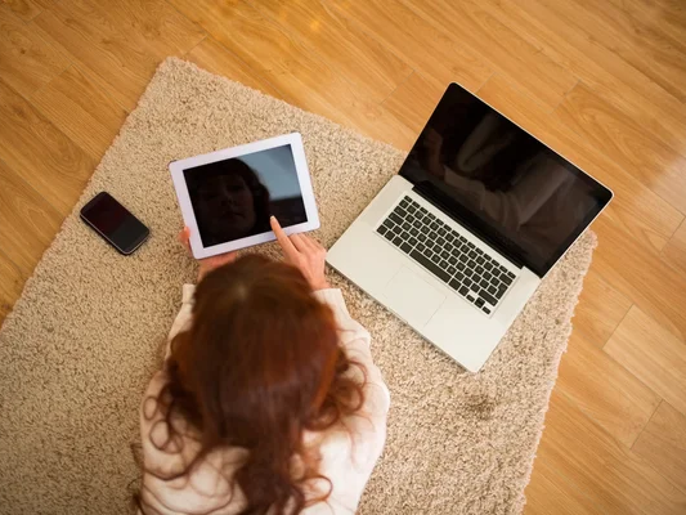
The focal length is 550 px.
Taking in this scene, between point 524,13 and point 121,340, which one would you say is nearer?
point 121,340

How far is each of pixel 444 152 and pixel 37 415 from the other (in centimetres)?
98

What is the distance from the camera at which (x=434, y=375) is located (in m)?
1.19

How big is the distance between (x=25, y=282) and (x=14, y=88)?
0.48 meters

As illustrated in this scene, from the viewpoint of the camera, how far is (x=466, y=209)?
1102mm

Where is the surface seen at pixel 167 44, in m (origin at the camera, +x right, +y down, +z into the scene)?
(-0.44, -0.53, 1.35)

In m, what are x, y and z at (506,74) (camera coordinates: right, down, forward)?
(0.41, -0.46, 1.40)

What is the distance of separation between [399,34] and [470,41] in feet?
0.60

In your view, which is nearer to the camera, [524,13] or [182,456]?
[182,456]

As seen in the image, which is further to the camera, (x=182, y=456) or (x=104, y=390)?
(x=104, y=390)

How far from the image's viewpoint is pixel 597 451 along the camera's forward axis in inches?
47.1

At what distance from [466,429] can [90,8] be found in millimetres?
1350

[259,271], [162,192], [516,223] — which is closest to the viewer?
[259,271]

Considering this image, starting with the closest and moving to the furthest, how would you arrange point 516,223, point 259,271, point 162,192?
point 259,271, point 516,223, point 162,192

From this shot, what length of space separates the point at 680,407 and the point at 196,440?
1.06 metres

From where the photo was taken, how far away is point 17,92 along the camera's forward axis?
1287 mm

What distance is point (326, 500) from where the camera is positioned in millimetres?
806

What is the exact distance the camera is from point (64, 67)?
4.29ft

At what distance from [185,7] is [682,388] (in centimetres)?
148

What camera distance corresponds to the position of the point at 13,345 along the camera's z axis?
3.73 feet

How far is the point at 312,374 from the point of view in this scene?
2.26 feet

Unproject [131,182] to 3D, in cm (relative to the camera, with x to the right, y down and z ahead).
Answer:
(-48, -17, 124)

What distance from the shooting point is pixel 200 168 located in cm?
105
